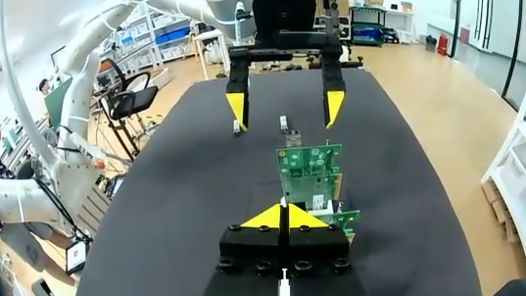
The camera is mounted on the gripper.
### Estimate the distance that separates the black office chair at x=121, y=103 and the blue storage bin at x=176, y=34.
Roughly 2.844 meters.

